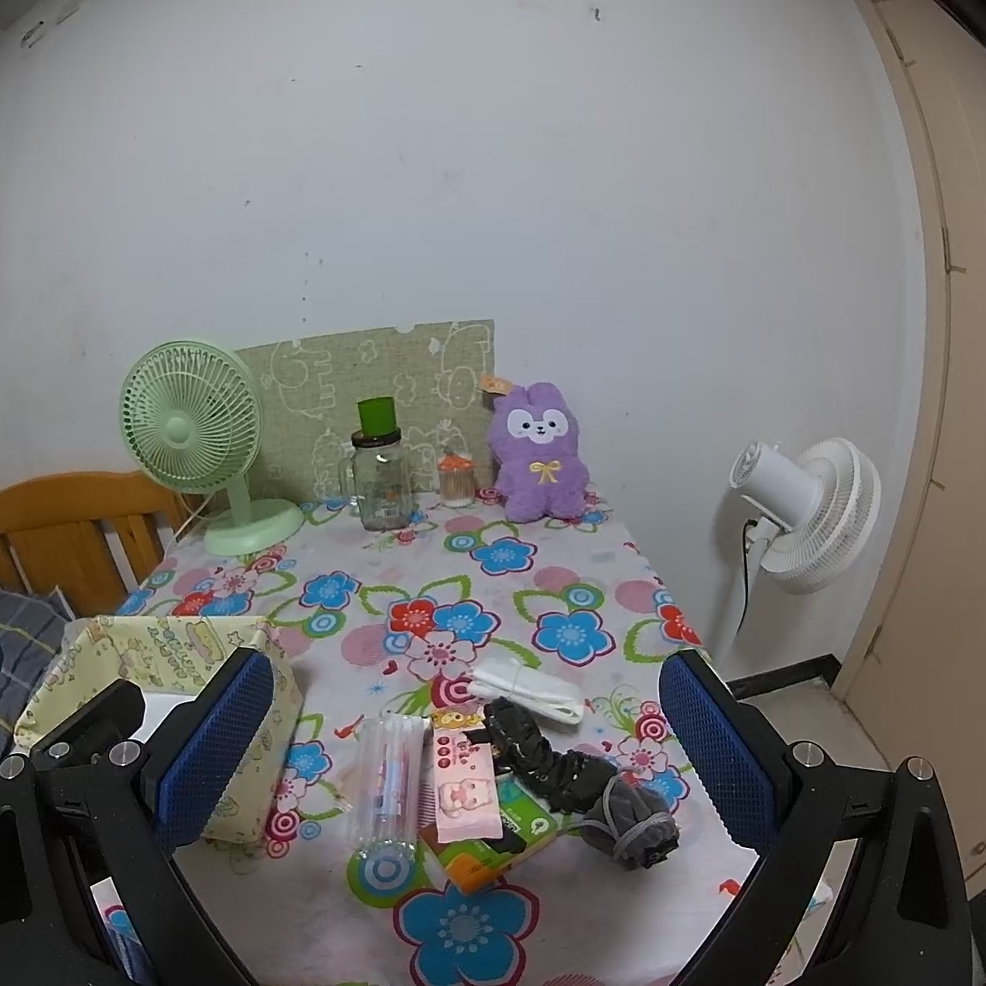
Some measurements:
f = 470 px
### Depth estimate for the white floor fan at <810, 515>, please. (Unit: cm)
61.9 centimeters

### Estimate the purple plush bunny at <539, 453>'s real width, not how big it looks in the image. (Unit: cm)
13.3 centimeters

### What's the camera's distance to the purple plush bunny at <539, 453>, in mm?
655 millimeters

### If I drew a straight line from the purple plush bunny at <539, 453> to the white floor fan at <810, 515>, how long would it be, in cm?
47.4 centimeters

